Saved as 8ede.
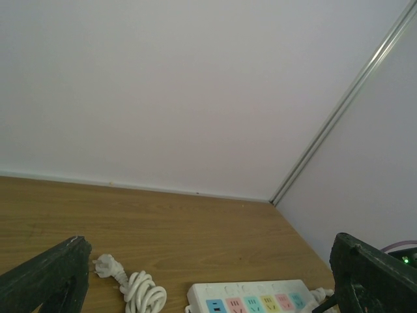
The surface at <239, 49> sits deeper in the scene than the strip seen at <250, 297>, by 0.114 m.
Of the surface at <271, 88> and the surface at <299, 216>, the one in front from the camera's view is the surface at <271, 88>.
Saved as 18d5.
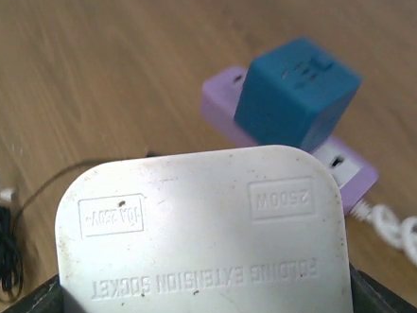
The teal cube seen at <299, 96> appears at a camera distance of 0.237 m.
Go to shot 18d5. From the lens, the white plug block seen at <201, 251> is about 0.080 m away.
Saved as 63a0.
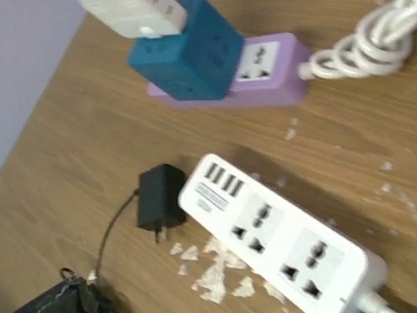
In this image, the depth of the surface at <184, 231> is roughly 0.378 m.
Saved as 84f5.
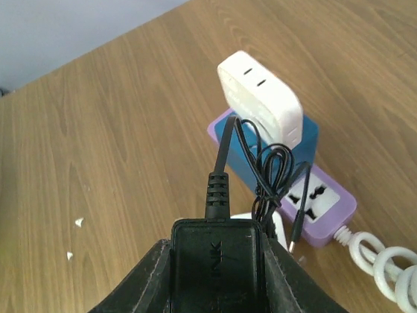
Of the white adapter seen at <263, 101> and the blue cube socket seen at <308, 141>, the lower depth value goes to the white adapter.
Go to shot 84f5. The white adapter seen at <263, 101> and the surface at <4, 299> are 0.340 m apart.
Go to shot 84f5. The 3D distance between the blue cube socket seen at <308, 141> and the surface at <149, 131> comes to 0.219 m.
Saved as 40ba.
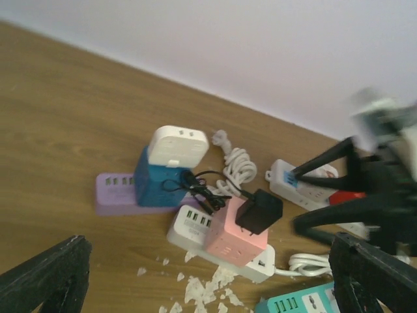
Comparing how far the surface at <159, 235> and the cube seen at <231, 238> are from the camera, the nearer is the cube seen at <231, 238>.
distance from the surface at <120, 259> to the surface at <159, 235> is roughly 0.062 m
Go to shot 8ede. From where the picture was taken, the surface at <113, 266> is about 0.393 m away.
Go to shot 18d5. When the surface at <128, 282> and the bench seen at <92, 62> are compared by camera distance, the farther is the bench seen at <92, 62>.
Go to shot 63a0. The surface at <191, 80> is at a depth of 0.339 m.
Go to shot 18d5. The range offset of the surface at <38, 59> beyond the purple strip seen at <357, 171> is 0.083 m.
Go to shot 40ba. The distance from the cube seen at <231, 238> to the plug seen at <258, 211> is 0.049 m.
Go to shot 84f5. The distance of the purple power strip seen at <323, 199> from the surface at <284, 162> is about 0.088 m.
